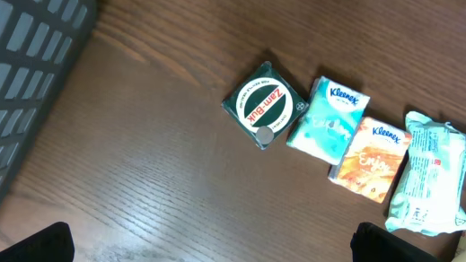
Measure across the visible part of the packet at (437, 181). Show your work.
Real size: about 11.3 cm
Edge pixels: (428, 234), (449, 123)
Size in pixels = sqrt((449 - 428)^2 + (234 - 123)^2) = 113 px
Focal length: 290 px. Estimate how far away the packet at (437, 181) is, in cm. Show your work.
Depth = focal length * real size / size in pixels = 290 * 11.3 / 113 = 29.0 cm
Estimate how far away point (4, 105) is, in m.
0.219
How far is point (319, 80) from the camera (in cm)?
28.9
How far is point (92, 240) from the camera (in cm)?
32.3
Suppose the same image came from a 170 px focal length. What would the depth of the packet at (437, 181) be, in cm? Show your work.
Depth = focal length * real size / size in pixels = 170 * 11.3 / 113 = 17.0 cm
